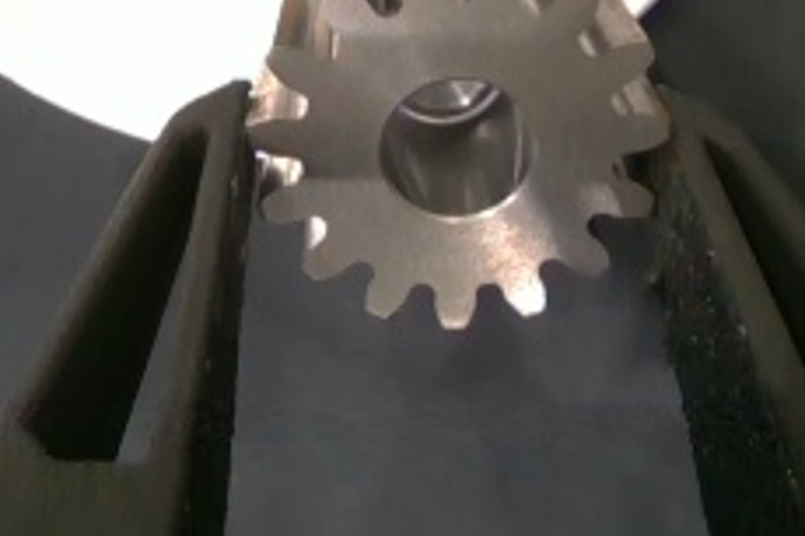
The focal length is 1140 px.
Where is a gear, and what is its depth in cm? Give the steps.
Position in the image: (407, 180)
Endpoints: (271, 54), (622, 162)
Apparent size = sqrt((622 - 271)^2 + (162 - 54)^2) = 367 px
True size ≈ 3.5 cm
Depth = focal length * true size / apparent size = 1140 * 3.5 / 367 = 10.9 cm
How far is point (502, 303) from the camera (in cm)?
17.7
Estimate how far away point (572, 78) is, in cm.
10.7
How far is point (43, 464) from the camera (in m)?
0.075
